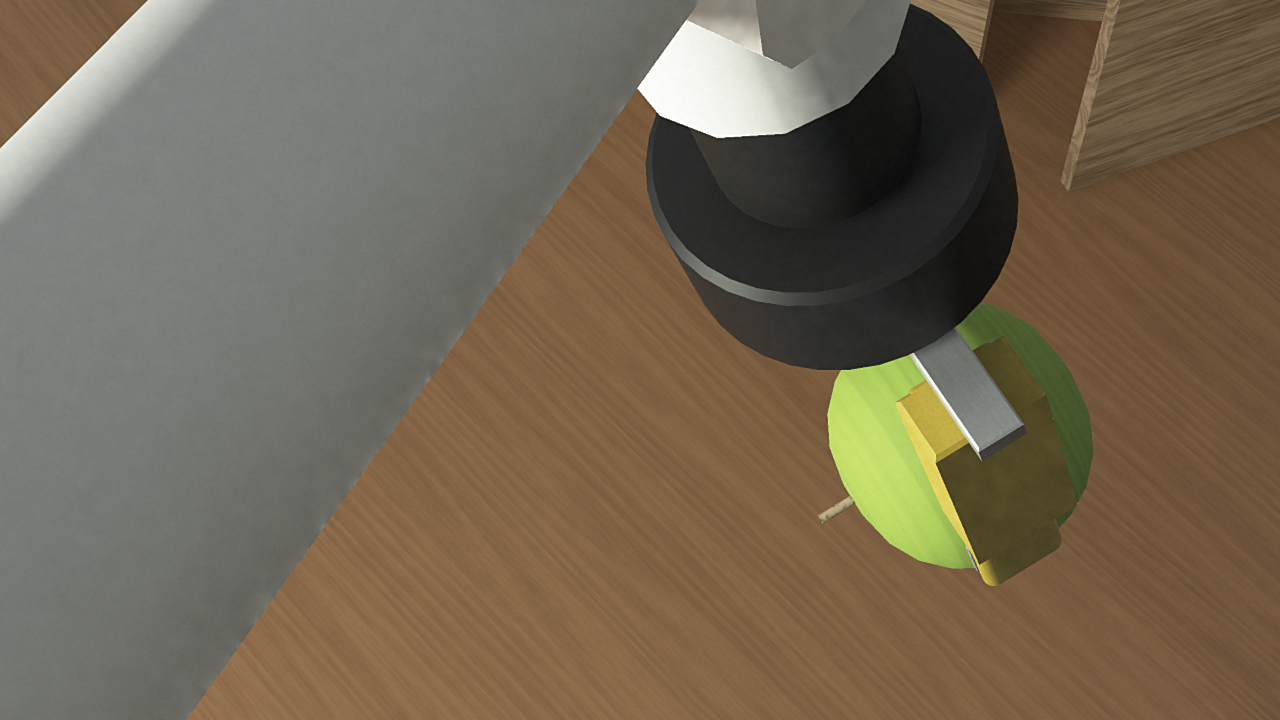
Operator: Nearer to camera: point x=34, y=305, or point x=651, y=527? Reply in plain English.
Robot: Between point x=34, y=305 and point x=651, y=527, the one more in the foreground is point x=34, y=305.
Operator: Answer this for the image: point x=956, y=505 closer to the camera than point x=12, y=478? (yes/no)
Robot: No.
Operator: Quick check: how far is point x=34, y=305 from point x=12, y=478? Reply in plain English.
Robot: The distance of point x=34, y=305 from point x=12, y=478 is about 1.9 centimetres.
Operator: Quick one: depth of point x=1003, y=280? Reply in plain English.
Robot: Point x=1003, y=280 lies at roughly 178.7 centimetres from the camera.
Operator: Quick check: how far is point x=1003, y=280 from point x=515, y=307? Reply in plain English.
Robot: The 3D distance between point x=1003, y=280 and point x=515, y=307 comes to 40.7 centimetres.
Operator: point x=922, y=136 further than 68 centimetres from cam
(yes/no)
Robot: No.
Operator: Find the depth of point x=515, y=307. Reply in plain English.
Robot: The z-distance from the camera to point x=515, y=307 is 176.9 centimetres.
